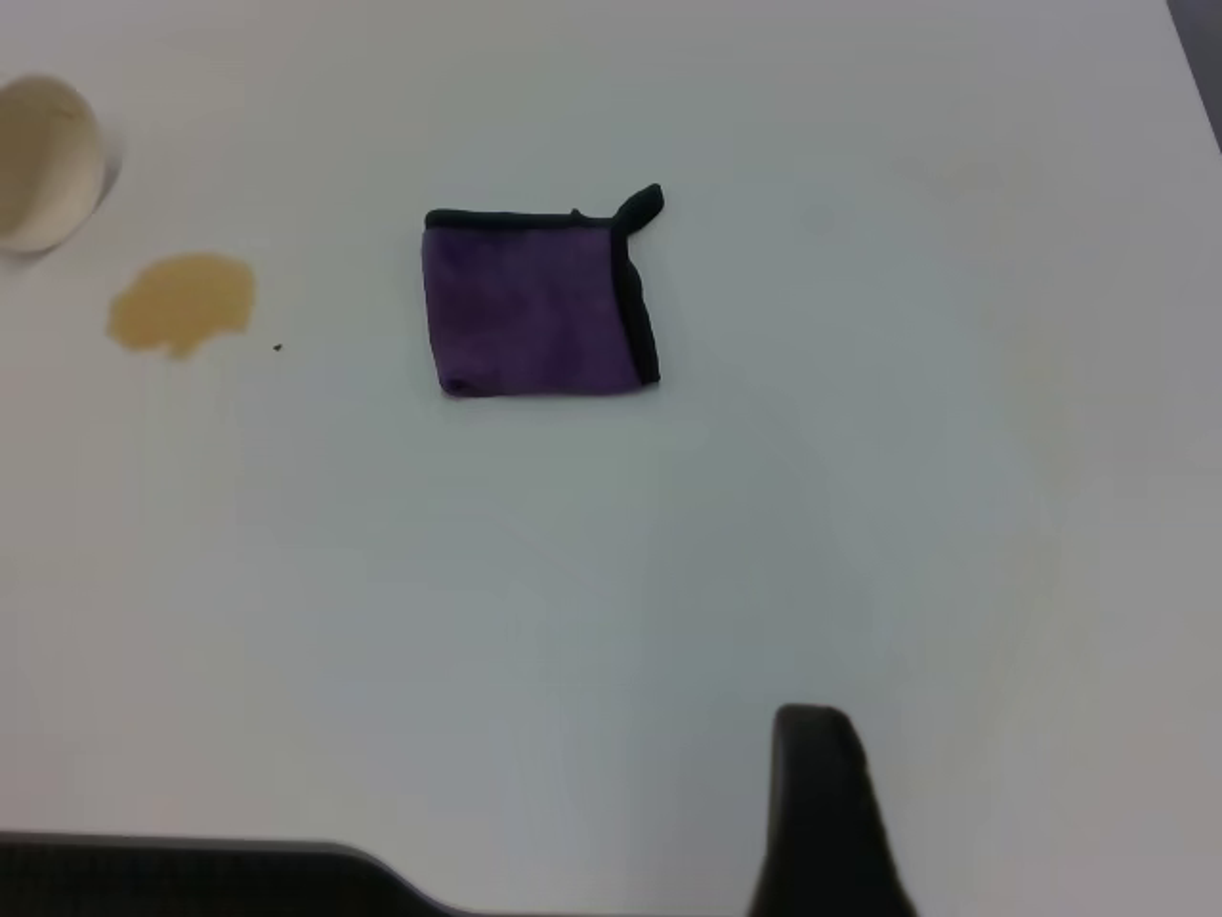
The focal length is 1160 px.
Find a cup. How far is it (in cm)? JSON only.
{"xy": [52, 157], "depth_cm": 64.2}
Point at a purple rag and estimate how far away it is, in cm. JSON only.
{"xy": [531, 295], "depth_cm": 60.0}
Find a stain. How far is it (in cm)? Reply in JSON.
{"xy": [184, 300], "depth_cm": 60.8}
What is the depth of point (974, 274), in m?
0.63
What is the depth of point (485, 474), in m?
0.56
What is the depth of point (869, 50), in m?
0.72
